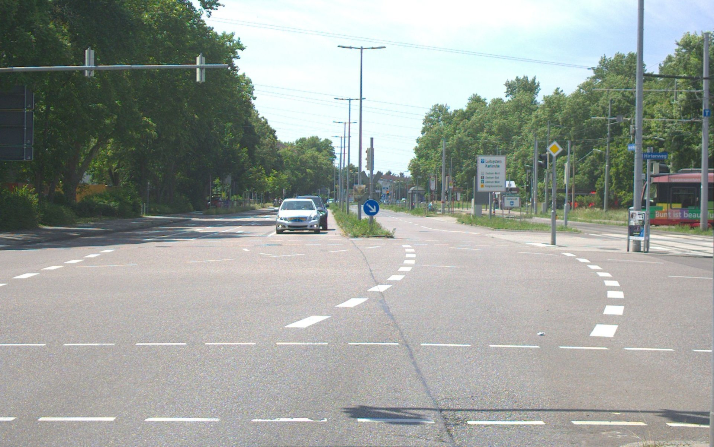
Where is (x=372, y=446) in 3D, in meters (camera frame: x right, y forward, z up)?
(0.11, 7.65, -1.35)

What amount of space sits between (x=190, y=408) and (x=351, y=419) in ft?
3.95

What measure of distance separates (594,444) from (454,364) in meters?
3.48

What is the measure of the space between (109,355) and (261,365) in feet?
5.12

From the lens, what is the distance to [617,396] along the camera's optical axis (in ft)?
32.5

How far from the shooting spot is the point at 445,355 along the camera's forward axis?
39.3 feet

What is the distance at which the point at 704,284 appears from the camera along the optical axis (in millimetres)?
24312

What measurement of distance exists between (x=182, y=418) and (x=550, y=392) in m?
3.04

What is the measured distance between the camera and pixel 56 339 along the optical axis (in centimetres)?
1310

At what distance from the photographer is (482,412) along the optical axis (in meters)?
8.88

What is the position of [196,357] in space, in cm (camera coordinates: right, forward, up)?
(-146, 1177, -127)

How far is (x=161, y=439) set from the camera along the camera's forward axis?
780 centimetres

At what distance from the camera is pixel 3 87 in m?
47.3

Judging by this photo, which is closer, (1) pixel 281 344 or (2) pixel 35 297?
(1) pixel 281 344

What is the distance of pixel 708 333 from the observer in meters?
14.9

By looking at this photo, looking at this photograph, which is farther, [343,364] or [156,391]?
[343,364]

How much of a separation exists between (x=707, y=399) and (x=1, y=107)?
41.0 meters

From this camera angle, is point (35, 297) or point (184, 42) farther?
point (184, 42)

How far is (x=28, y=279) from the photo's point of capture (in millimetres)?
22541

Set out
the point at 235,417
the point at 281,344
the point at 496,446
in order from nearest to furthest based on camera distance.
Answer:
the point at 496,446, the point at 235,417, the point at 281,344

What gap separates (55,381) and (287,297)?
344 inches

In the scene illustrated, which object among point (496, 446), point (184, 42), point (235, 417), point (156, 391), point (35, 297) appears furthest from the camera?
point (184, 42)

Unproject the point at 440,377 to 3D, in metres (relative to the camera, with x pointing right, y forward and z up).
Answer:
(0.72, 10.72, -1.32)
